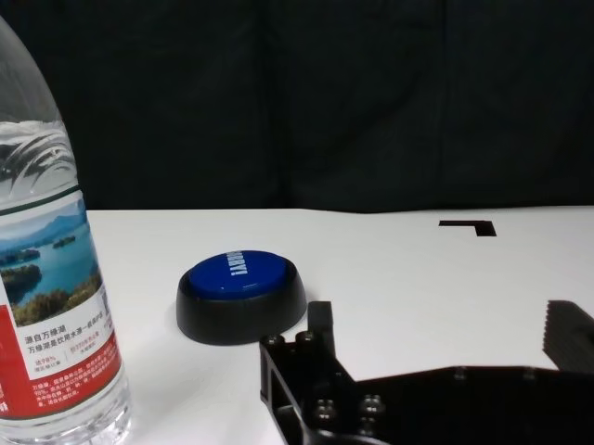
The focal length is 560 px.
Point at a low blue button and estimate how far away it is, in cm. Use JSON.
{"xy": [242, 273], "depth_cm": 35.6}
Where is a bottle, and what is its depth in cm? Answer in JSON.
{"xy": [65, 394], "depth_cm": 23.8}
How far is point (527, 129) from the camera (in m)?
0.507
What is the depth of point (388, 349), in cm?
33.0
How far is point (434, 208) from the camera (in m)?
0.562
